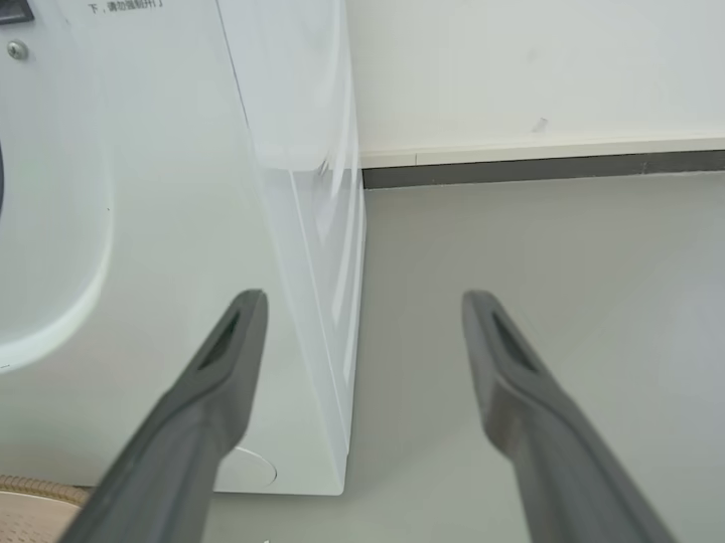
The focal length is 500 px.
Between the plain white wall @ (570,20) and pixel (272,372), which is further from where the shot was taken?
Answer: The plain white wall @ (570,20)
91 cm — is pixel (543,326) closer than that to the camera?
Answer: Yep
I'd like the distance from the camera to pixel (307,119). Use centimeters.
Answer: ~36.9 cm
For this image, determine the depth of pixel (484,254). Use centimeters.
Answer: ~79.6 cm
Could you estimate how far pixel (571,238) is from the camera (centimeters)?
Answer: ~80.5 cm
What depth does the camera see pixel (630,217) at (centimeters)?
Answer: ~82.8 cm
